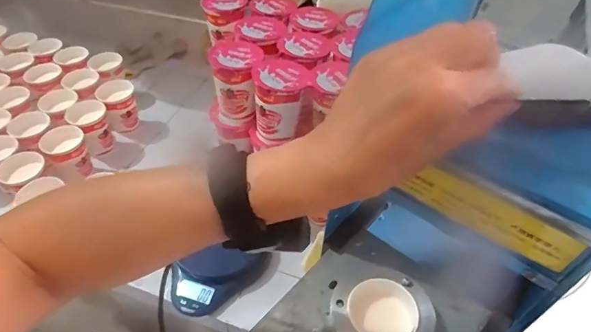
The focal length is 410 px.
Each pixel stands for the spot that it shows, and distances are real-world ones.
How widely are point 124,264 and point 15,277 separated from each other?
0.07 meters

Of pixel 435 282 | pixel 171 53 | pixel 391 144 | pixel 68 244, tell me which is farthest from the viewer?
pixel 171 53

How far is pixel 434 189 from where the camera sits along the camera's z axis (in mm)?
358

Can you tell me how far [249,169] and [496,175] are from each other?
181 millimetres

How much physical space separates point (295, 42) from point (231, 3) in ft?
0.49

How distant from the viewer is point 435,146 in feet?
0.84

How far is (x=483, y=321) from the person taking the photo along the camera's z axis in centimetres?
40.9

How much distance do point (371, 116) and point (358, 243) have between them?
26.4 cm

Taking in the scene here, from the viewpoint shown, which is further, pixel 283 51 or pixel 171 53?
pixel 171 53

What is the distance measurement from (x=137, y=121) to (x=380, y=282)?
58.4cm

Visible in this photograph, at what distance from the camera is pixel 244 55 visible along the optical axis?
52.8 centimetres

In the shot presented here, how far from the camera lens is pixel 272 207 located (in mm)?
273

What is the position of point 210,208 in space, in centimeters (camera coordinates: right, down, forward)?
(-5.9, 3.0, 27.9)

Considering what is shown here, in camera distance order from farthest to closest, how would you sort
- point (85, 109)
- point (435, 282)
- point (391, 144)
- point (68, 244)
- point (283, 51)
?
point (85, 109) → point (283, 51) → point (435, 282) → point (68, 244) → point (391, 144)

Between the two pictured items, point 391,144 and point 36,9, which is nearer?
point 391,144

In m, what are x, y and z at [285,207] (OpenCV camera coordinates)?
(-0.007, 0.029, 0.276)

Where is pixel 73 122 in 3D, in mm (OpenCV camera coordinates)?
(-384, -75, 704)

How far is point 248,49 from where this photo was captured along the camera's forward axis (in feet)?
1.76

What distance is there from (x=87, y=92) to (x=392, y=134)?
71.0 cm

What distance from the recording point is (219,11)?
2.026 feet

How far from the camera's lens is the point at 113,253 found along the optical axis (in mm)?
279

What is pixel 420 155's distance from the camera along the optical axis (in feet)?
0.82

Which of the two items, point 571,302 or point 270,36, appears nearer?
point 270,36
